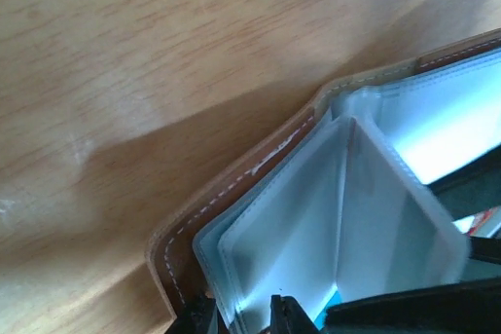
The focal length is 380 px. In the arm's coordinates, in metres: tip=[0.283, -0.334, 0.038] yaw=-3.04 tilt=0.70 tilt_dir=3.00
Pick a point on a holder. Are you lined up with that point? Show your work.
Holder: pixel (263, 233)
Going straight down, the gripper lands at: (217, 287)
Gap right in the image ≈ 0.017 m
Gap up in the image ≈ 0.008 m
Image right, in the arm's axes = (cos(yaw), sin(yaw)) = (cos(-3.04), sin(-3.04)) = (-0.995, -0.101)
Image up, in the arm's axes = (-sin(yaw), cos(yaw)) = (0.101, -0.995)
Move = gap right · image right + gap up · image up = 0.017 · (-0.995, -0.101) + 0.008 · (0.101, -0.995) = (-0.016, -0.010) m
Target = tip + move = (0.283, -0.334) + (-0.016, -0.010) = (0.267, -0.344) m
Length of the move = √((-0.016)² + (-0.010)²) = 0.019 m
Lined up (within 0.02 m)? 0.019 < 0.02, so yes
